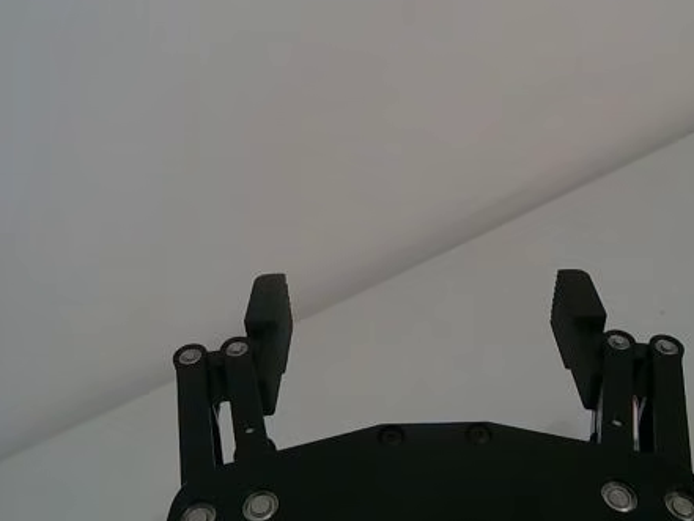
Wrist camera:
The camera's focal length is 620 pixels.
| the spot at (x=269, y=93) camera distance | 0.34 m |
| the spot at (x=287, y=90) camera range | 0.35 m |
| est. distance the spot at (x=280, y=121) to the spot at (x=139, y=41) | 0.09 m |
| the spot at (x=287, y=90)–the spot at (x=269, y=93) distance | 0.01 m |
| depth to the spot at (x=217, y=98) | 0.34 m |
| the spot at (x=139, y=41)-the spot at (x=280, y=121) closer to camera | the spot at (x=139, y=41) |
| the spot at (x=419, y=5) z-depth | 0.35 m |
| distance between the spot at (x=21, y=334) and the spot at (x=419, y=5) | 0.29 m |
